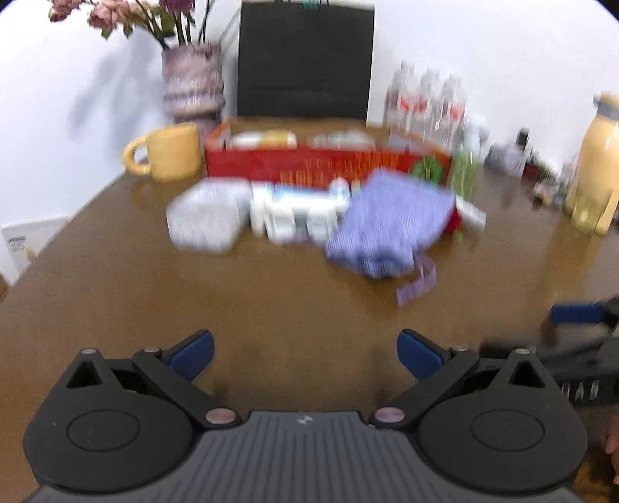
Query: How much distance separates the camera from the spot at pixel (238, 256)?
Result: 249mm.
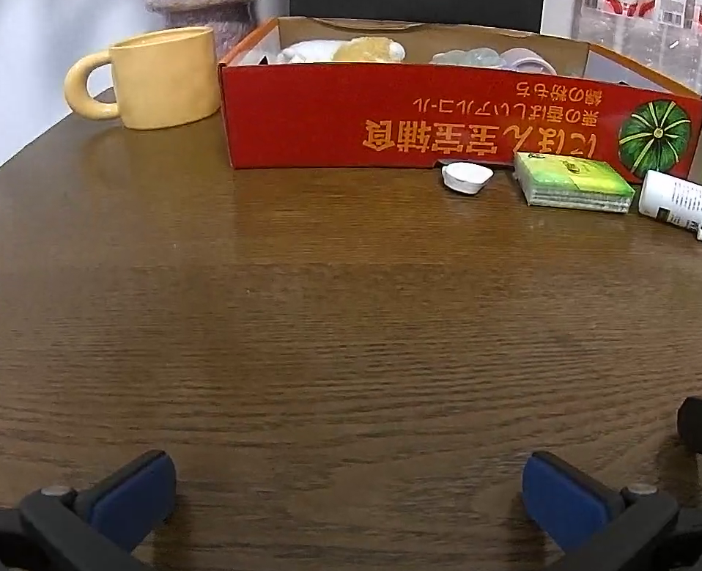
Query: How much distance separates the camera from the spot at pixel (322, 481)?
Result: 151mm.
